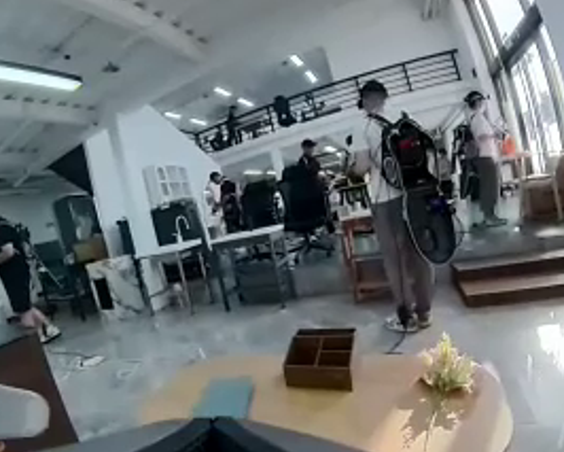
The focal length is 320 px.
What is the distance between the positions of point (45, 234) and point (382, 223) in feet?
18.124

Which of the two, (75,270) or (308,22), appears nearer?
(308,22)

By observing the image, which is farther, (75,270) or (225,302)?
(75,270)

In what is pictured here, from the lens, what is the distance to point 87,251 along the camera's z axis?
4.097 metres

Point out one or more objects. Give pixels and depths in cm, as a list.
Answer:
- table (465, 427): 55.6 cm

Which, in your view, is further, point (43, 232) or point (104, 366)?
point (43, 232)

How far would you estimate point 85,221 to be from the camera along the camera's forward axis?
463.0 cm

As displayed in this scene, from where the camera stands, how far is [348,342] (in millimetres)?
873

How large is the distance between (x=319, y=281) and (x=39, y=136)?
4327 mm

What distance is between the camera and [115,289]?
352.1 centimetres

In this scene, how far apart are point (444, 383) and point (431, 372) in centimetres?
4.0

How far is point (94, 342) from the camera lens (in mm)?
2749

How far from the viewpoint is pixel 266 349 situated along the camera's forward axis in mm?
2153

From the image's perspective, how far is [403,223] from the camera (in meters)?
1.940

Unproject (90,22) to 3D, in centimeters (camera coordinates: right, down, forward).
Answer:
(-151.8, -177.5, 215.4)

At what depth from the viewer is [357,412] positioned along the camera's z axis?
68.3 cm

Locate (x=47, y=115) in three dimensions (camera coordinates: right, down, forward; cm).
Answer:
(-266.8, -138.0, 303.3)

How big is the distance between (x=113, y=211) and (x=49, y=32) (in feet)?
8.837
